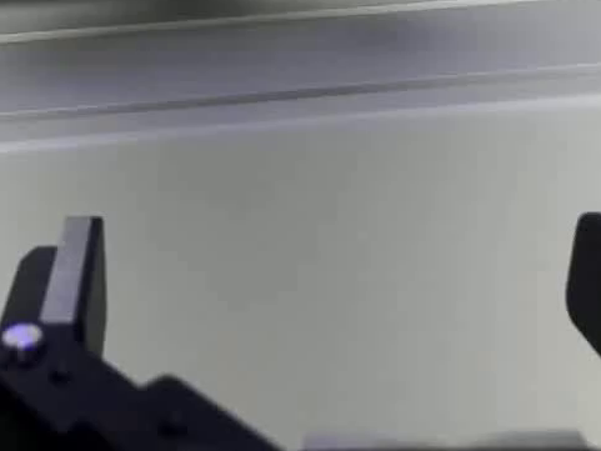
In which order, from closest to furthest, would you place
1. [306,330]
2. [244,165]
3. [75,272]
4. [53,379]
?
[53,379], [75,272], [244,165], [306,330]

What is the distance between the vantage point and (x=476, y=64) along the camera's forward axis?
41.8 cm

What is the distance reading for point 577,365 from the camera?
1.382 feet

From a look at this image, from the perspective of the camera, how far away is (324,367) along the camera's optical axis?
402 mm

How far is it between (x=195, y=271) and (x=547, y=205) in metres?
0.152

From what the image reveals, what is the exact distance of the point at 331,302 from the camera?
38.9 centimetres

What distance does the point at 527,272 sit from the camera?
39.7 cm

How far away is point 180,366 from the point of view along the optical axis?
1.282 ft

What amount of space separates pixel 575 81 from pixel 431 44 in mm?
95

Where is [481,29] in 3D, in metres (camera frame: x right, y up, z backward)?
(0.100, 0.111, -0.493)

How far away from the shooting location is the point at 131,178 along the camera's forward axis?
351mm

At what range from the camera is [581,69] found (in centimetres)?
40.1

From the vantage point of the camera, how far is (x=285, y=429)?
1.355ft

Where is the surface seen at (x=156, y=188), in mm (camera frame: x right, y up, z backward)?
(-60, 16, -354)

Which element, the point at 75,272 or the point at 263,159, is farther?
the point at 263,159

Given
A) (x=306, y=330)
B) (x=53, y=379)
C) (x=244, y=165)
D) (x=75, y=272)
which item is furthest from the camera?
(x=306, y=330)

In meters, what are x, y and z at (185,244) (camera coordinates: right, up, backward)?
(-0.050, -0.008, -0.367)

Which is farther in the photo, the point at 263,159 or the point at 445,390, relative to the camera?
the point at 445,390

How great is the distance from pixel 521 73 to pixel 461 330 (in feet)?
0.388

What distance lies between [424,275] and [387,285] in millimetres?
16

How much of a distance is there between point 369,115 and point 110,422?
278 mm

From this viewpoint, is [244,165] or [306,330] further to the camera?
[306,330]

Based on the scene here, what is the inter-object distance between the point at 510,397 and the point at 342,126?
15.5cm
